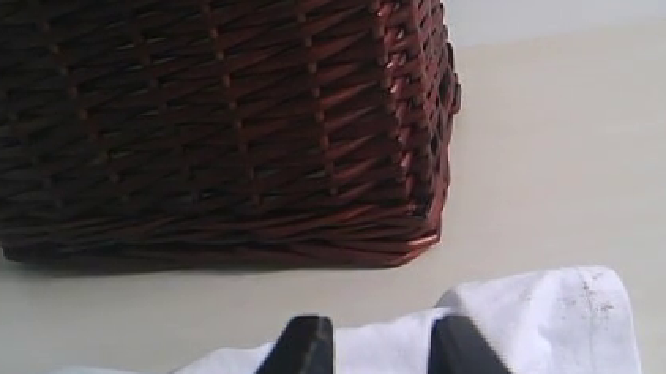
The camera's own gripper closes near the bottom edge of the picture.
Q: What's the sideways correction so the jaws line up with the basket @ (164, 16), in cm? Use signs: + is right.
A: -9.9
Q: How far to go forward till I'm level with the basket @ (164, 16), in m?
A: 0.270
